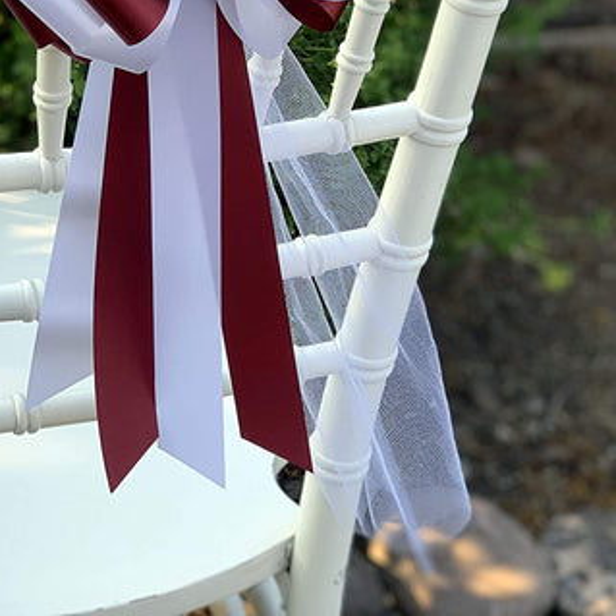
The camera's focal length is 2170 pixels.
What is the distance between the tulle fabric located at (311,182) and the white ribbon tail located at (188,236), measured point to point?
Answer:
10.3 cm
